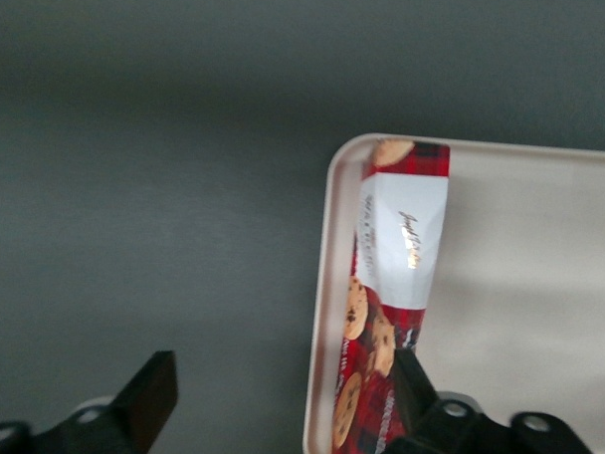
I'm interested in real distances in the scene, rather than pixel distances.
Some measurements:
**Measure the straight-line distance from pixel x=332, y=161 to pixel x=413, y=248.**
That's roughly 4.5 inches.

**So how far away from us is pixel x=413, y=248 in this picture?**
About 7.9 inches.

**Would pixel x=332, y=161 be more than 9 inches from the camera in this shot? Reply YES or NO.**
YES

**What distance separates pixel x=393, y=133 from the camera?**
Looks like 11.5 inches.

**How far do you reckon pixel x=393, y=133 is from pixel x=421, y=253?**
I'd say 4.9 inches.

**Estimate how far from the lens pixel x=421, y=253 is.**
Close to 7.8 inches.

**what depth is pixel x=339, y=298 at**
Somewhere near 11.5 inches.

